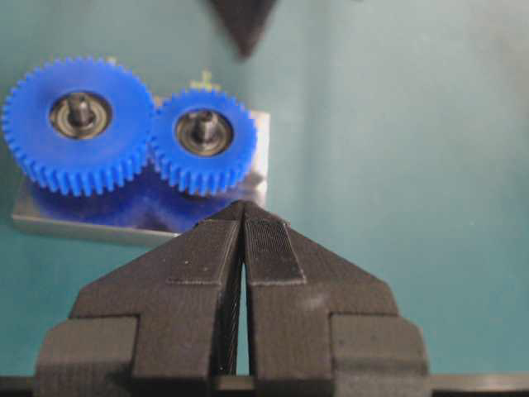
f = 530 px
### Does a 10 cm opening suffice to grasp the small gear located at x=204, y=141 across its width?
yes

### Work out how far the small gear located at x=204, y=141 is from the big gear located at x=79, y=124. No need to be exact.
approx. 7 cm

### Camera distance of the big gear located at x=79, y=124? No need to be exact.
approx. 29 cm

